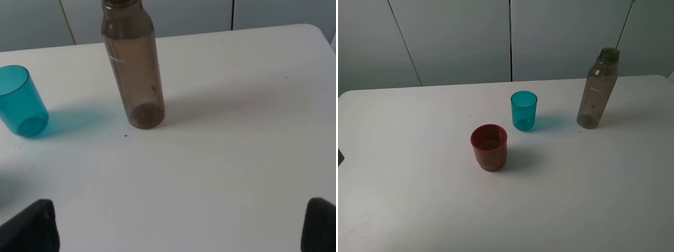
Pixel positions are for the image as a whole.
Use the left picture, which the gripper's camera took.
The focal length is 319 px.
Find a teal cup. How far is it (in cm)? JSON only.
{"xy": [20, 102], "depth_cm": 45.5}
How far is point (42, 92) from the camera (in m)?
0.558
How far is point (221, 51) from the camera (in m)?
0.601
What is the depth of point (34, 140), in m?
0.487
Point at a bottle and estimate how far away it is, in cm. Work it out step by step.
Position in the image: (133, 68)
Edge pixels: (112, 66), (157, 60)
Apparent size = sqrt((157 - 112)^2 + (66 - 60)^2) = 45 px
Actual size: about 5.8 cm
Depth = focal length * actual size / apparent size = 319 * 5.8 / 45 = 41.1 cm
